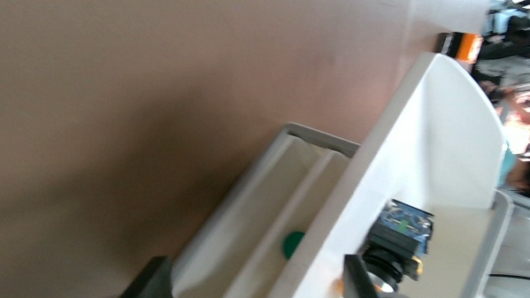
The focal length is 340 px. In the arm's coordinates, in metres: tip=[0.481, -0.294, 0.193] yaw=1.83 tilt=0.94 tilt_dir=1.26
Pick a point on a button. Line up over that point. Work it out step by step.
Button: pixel (399, 240)
Spot straight below the gripper: (77, 133)
Gap right in the picture ≈ 0.107 m
Gap up in the picture ≈ -0.051 m
Picture right, in the arm's axes = (cos(yaw), sin(yaw)) = (cos(1.83), sin(1.83)) = (-0.256, 0.967)
Picture up, in the arm's axes = (-sin(yaw), cos(yaw)) = (-0.967, -0.256)
Move = gap right × picture right + gap up × picture up = 0.107 × (-0.256, 0.967) + (-0.051) × (-0.967, -0.256) = (0.022, 0.117) m
New position = tip + move = (0.481, -0.294) + (0.022, 0.117) = (0.503, -0.177) m
Distance to move = √(0.022² + 0.117²) = 0.119 m
Lined up already (within 0.02 m)? 0.119 ≥ 0.02, so no
